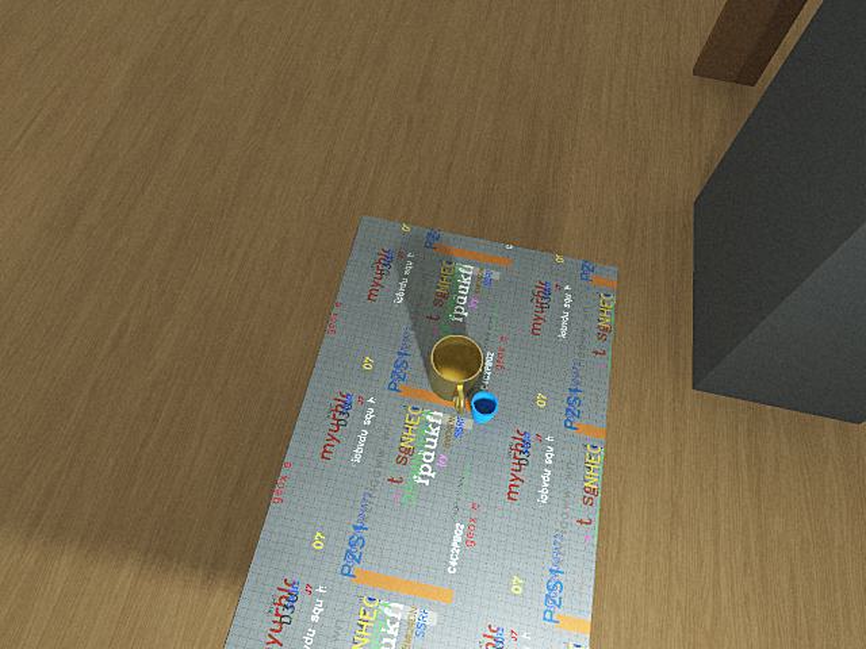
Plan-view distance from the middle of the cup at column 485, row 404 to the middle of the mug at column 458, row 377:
82 millimetres
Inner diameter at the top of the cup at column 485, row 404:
38 millimetres
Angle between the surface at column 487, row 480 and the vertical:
90°
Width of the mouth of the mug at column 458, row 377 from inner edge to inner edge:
83 millimetres
